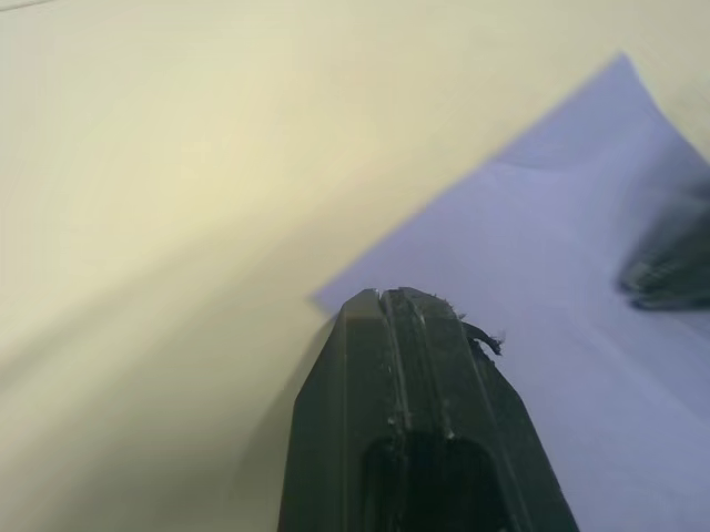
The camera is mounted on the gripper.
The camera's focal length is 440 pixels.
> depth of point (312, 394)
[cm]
approx. 6.6 cm
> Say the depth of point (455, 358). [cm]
approx. 6.5 cm
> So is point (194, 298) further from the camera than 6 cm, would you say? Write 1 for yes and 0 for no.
1
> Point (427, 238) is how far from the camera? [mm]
approx. 107 mm
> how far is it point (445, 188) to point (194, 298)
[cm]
approx. 6.8 cm
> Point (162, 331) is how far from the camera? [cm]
approx. 8.8 cm
